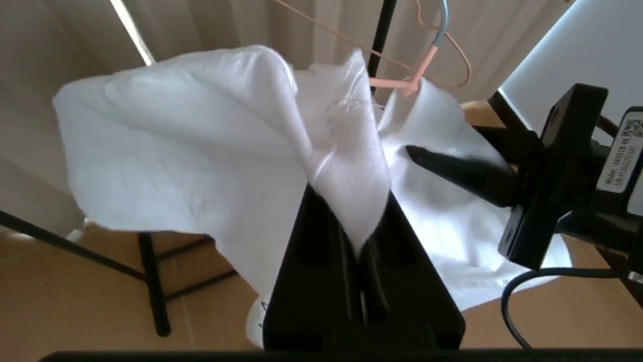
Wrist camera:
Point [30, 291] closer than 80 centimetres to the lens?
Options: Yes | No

No

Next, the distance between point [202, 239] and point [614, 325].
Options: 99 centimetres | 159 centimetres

159 centimetres

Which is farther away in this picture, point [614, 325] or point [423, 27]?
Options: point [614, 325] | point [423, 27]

point [614, 325]

